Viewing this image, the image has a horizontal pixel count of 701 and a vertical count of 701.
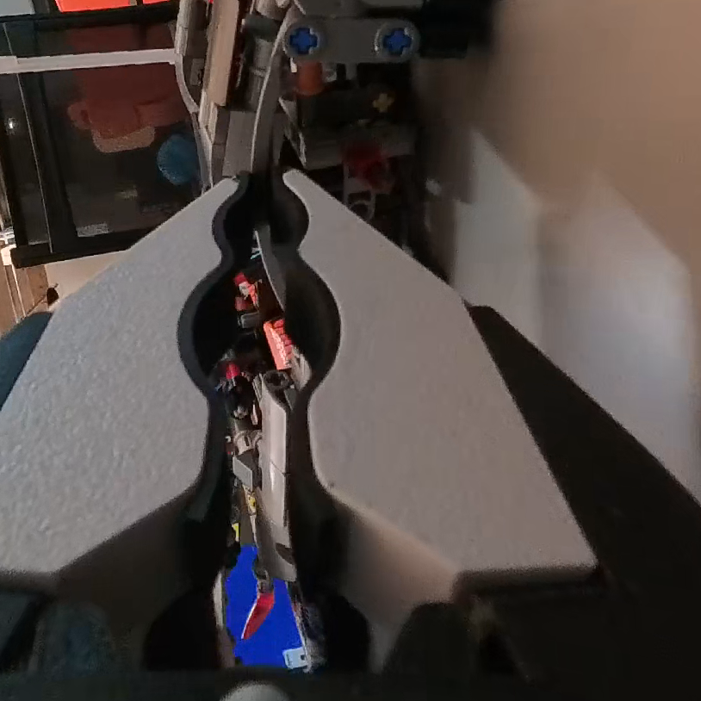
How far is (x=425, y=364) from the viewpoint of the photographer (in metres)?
0.089

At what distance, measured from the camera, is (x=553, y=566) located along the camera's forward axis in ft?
0.231

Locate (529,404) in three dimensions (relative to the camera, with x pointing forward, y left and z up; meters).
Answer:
(0.086, -0.020, -0.005)

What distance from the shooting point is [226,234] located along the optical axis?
0.110 m

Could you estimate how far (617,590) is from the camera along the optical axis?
2.73 inches

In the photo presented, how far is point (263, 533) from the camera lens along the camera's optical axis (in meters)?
0.227

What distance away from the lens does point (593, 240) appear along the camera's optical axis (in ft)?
0.350

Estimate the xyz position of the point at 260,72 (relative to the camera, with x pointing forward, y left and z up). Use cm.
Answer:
(12.9, 1.8, 5.5)

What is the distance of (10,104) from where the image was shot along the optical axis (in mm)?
1178

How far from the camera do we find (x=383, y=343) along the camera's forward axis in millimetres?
91

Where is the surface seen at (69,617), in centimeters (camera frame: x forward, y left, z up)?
(6.1, 2.4, -2.2)

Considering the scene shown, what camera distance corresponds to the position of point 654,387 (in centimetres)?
10.4
